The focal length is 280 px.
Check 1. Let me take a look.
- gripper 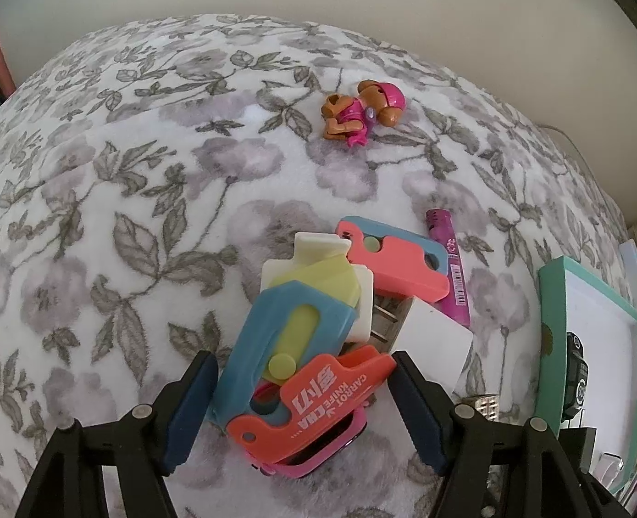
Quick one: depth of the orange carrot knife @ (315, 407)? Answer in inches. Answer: Approx. 3.9 in.
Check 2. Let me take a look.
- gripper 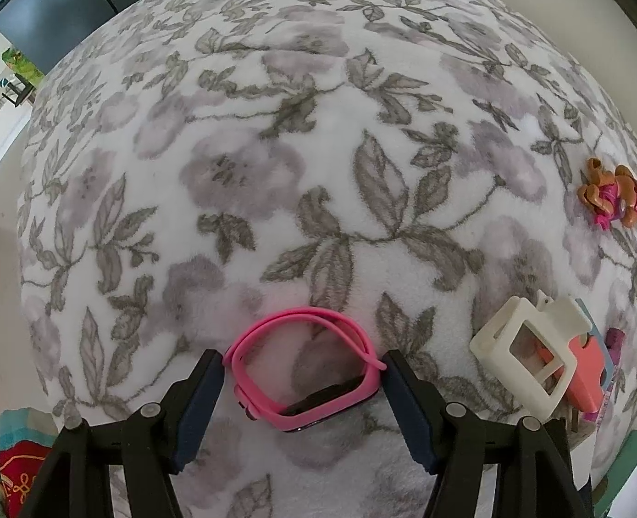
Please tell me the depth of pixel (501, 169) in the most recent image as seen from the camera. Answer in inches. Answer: Approx. 5.5 in.
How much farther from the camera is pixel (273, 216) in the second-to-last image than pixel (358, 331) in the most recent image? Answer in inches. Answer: 2.2 in.
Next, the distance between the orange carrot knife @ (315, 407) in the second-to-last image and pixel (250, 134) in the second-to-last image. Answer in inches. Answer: Approx. 7.5 in.
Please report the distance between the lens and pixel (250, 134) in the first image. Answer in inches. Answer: Approx. 7.9 in.
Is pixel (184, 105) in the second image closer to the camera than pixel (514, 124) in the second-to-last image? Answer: Yes.
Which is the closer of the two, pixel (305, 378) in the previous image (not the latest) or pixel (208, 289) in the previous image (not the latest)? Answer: Pixel (305, 378) in the previous image (not the latest).
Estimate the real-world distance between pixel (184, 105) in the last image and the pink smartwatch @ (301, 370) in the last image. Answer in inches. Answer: Approx. 7.5 in.
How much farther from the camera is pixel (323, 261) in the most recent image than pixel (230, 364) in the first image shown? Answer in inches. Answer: 1.2 in.
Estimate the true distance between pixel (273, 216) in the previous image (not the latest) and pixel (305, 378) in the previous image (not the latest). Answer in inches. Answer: Approx. 4.1 in.
